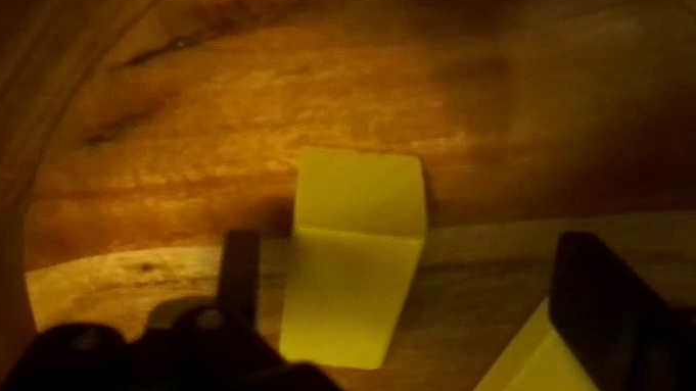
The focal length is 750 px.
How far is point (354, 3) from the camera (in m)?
0.162
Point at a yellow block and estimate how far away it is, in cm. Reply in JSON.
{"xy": [360, 197], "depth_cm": 16.9}
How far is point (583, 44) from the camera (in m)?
0.164
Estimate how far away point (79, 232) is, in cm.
18.9
